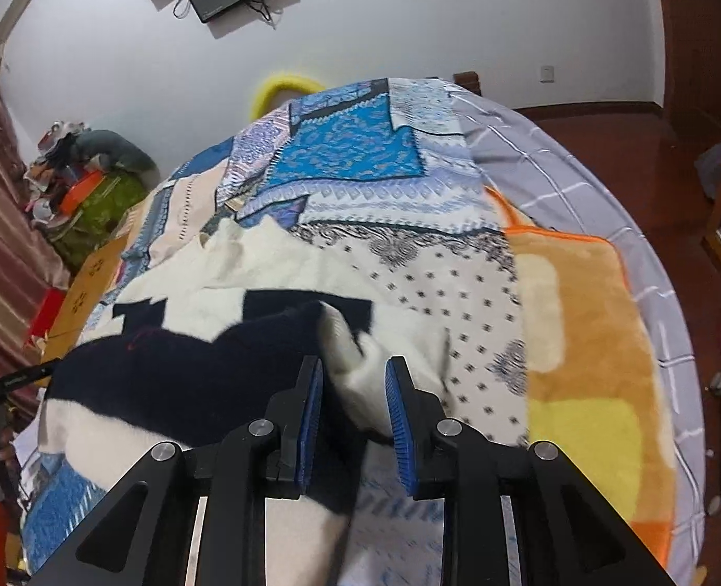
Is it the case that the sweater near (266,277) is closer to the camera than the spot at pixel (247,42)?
Yes

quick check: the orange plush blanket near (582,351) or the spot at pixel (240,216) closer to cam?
The orange plush blanket near (582,351)

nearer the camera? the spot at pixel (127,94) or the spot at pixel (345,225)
The spot at pixel (345,225)

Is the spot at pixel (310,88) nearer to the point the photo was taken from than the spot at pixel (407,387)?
No

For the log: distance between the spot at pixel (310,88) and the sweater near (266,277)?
130.3 cm

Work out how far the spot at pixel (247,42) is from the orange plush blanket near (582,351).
155.5 cm

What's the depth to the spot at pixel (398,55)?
112.4 cm

